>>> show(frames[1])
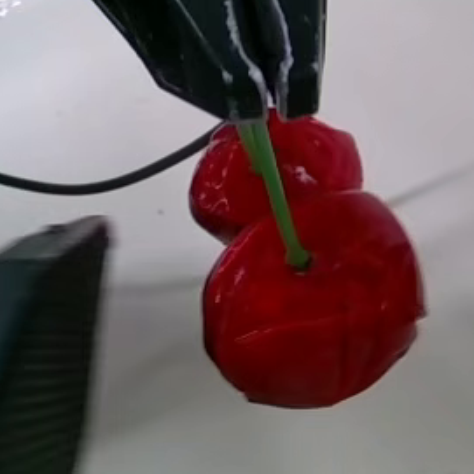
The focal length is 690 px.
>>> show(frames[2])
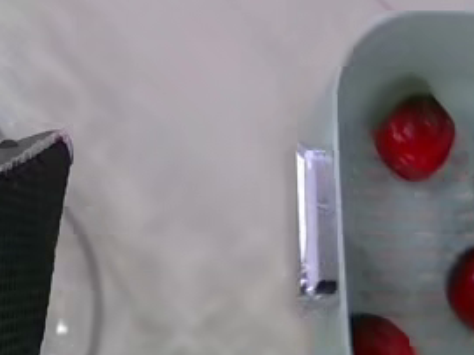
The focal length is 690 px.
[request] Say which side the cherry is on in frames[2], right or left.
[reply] Right.
